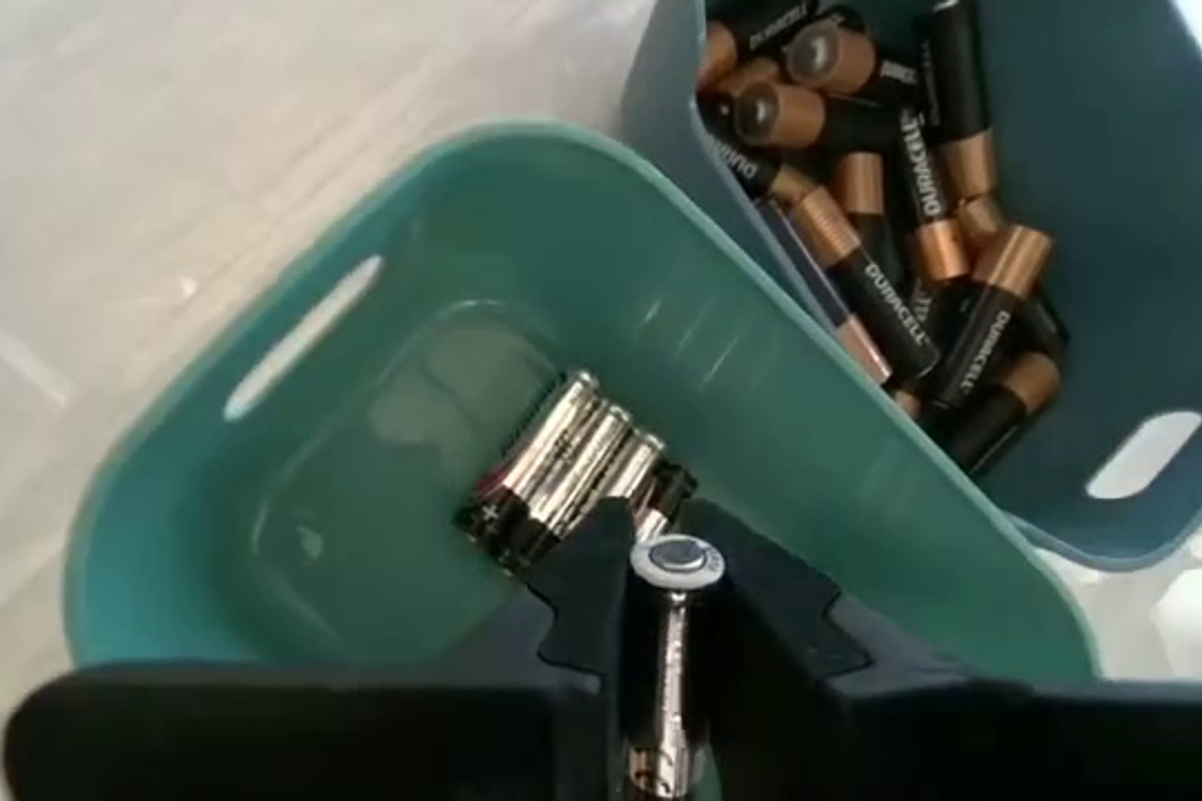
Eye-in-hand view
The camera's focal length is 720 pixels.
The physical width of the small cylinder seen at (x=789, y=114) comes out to 12 mm.
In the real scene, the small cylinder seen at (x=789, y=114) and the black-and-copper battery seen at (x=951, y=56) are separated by 52 mm, point to point.
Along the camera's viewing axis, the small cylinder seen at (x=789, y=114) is 159 mm out.
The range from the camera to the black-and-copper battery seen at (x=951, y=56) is 175 mm.
